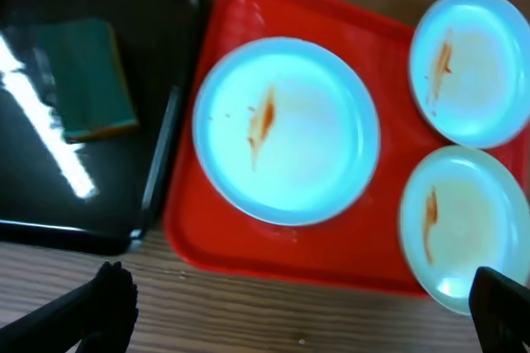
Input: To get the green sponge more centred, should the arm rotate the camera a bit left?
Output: yes
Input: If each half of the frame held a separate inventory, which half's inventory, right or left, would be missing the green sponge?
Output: right
